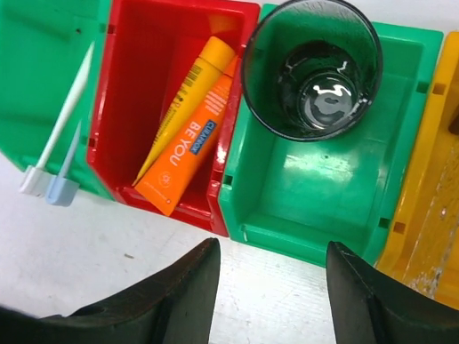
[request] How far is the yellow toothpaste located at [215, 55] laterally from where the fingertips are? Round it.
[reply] left by 5cm
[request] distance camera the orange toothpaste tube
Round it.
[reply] 30cm
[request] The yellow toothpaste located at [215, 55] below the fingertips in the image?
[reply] no
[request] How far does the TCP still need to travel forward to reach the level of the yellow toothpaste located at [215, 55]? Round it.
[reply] 21cm
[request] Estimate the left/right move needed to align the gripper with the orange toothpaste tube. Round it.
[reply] left by 9cm
